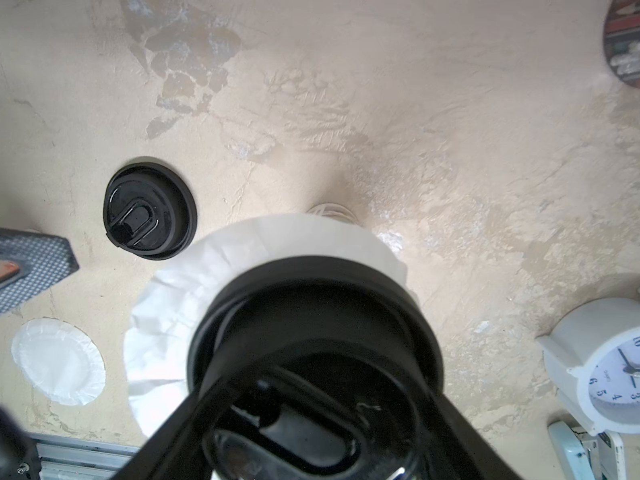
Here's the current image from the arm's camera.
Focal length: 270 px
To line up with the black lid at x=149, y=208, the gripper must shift left.
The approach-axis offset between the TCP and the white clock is 0.112 m.
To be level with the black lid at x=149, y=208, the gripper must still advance 0.174 m.
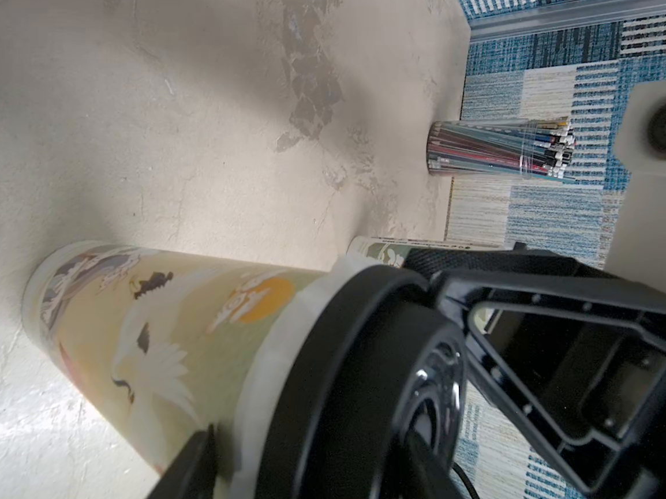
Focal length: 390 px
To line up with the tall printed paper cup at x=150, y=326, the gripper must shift left.
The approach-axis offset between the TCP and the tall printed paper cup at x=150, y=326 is 0.028 m.
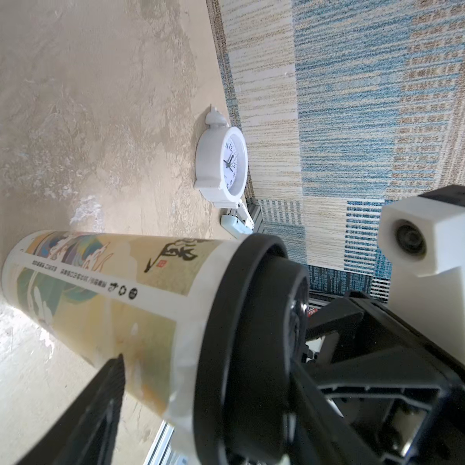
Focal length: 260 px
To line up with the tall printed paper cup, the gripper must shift left.
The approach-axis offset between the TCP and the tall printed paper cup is 0.020 m.
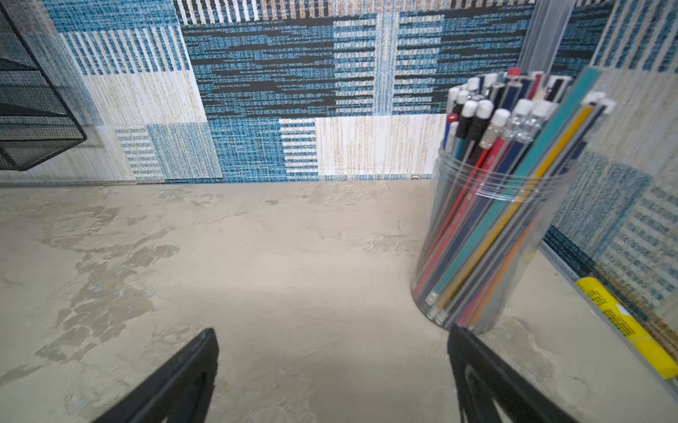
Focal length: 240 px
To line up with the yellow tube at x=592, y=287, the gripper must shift right.
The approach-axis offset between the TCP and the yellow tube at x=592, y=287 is 0.155 m.
